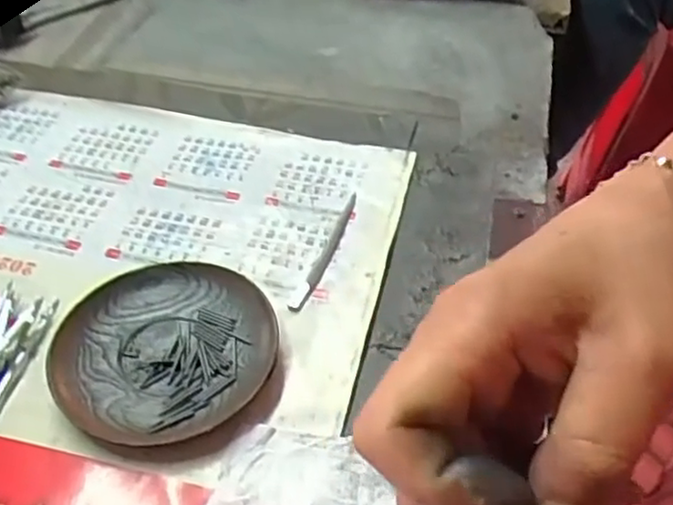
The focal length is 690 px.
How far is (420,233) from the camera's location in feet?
1.49

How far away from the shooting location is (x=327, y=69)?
1.997 feet

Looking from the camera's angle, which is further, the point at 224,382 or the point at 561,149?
the point at 561,149

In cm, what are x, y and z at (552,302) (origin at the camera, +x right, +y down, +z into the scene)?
(5.6, 1.3, 18.0)

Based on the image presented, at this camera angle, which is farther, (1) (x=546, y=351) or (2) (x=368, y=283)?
(2) (x=368, y=283)

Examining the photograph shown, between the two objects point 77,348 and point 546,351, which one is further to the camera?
point 77,348

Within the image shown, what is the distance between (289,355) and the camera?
0.38 metres

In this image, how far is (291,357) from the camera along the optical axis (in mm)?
383

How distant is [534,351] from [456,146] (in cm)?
36.2

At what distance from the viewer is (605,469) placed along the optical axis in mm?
169

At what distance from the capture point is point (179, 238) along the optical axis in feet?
1.48

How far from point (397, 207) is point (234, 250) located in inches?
4.44

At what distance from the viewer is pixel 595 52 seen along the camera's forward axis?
0.77 m

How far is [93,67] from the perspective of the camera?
23.95 inches

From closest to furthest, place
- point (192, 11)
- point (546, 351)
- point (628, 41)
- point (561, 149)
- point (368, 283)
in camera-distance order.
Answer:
point (546, 351)
point (368, 283)
point (192, 11)
point (628, 41)
point (561, 149)

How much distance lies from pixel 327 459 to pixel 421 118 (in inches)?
11.90

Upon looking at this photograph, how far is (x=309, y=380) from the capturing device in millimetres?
373

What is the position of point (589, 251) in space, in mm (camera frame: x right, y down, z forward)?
(70, 0, 191)

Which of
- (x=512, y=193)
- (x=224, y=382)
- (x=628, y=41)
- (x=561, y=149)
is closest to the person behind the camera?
(x=224, y=382)

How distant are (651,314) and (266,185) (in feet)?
1.12

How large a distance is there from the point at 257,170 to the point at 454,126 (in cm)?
16.0

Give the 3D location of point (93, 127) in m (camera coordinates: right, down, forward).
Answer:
(-0.189, -0.097, 0.539)

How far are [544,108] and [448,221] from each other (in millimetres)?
153
